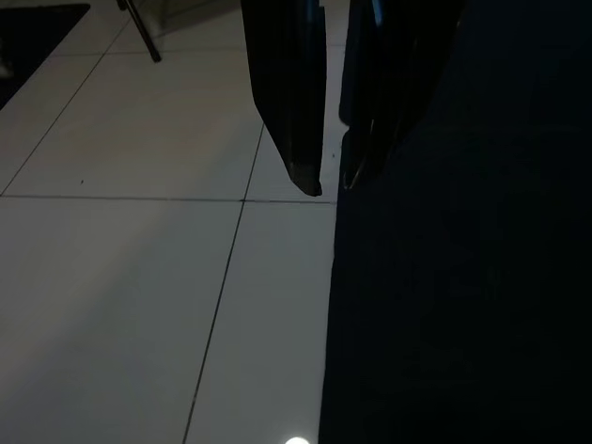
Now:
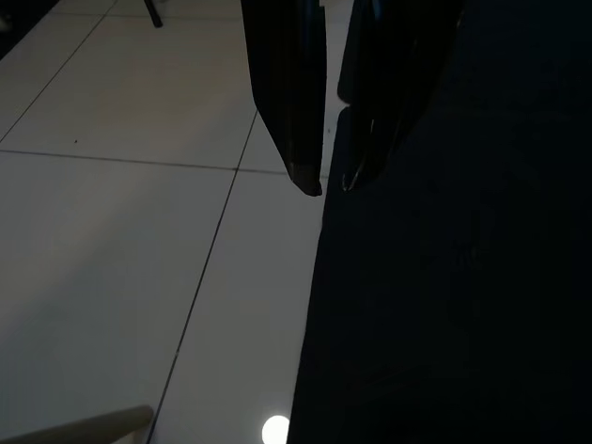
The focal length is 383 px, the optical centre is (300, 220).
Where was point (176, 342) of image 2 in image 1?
[195, 384]
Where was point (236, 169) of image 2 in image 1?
[243, 200]
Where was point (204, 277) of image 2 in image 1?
[219, 314]
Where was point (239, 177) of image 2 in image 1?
[246, 208]
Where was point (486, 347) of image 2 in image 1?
[514, 372]
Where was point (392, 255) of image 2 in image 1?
[408, 280]
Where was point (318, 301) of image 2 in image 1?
[337, 333]
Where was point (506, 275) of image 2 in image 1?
[526, 294]
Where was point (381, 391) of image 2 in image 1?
[411, 425]
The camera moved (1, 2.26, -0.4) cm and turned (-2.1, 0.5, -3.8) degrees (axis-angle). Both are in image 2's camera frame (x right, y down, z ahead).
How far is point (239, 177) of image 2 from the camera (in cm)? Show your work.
In image 1: (246, 208)
Lens distortion: small
With the camera's turn undone = (246, 208) rotated by (2.1, -0.5, 3.8) degrees = (244, 190)
Disparity in y = 190 - 177 = 13 px
Pixels from centre = 190 - 220 = -30 px
Depth = (focal length * move down - pixels from centre * move ahead) / disparity = (383 * 2.26 - (-30) * (-0.4)) / 13 = (865.58 - 12) / 13 = 853.58 / 13 = 65.7 cm
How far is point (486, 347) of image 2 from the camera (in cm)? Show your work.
In image 1: (514, 372)
Lens distortion: small
With the camera's turn undone = (514, 372) rotated by (2.1, -0.5, 3.8) degrees = (497, 369)
Disparity in y = 369 - 347 = 22 px
Pixels from centre = 369 - 220 = 149 px
Depth = (focal length * move down - pixels from centre * move ahead) / disparity = (383 * 2.26 - 149 * (-0.4)) / 22 = (865.58 - (-59.6)) / 22 = 925.18 / 22 = 42.1 cm
